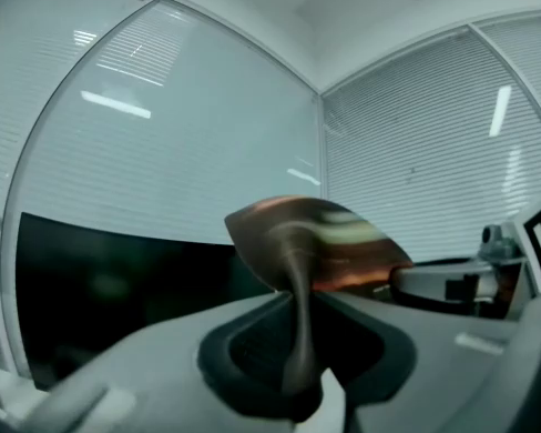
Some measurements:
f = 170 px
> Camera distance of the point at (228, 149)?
579 mm
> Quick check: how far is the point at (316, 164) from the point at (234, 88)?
569 mm
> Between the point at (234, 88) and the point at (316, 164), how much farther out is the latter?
277 mm
